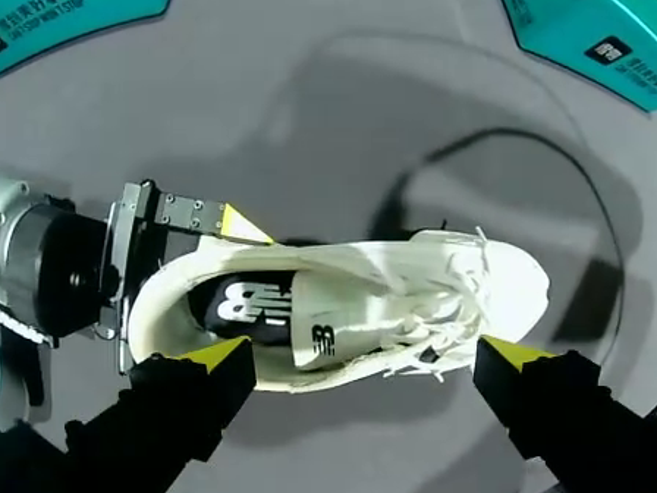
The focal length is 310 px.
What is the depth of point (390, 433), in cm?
23.8
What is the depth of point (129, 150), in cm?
20.3
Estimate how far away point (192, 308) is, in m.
0.176
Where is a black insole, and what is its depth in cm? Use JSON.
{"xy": [245, 302], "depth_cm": 18.3}
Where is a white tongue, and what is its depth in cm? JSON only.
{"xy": [343, 317], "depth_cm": 15.4}
